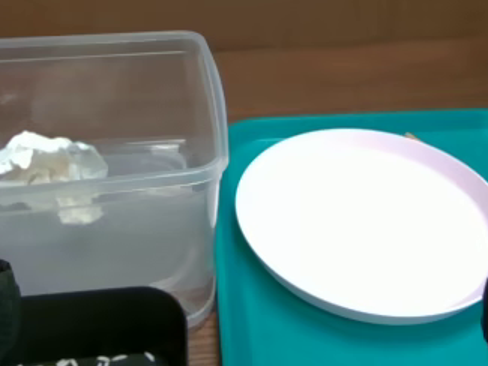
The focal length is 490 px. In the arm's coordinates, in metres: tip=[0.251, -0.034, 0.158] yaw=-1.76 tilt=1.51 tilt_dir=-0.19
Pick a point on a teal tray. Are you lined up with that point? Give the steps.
Teal tray: pixel (293, 345)
Going straight down, the gripper lands: below the picture
Error right in the picture ≈ 0.026 m
Error up in the picture ≈ 0.103 m
Picture right, in the arm's axes = (cos(yaw), sin(yaw)) = (cos(-1.76), sin(-1.76)) = (-0.188, -0.982)
Picture up, in the arm's axes = (-sin(yaw), cos(yaw)) = (0.982, -0.188)
Move = error right * picture right + error up * picture up = 0.026 * (-0.188, -0.982) + 0.103 * (0.982, -0.188) = (0.096, -0.045) m
Target = tip + move = (0.251, -0.034) + (0.096, -0.045) = (0.347, -0.079) m
Distance to move = sqrt(0.096^2 + (-0.045)^2) = 0.106 m
Lined up (within 0.02 m)? 0.106 >= 0.02, so no
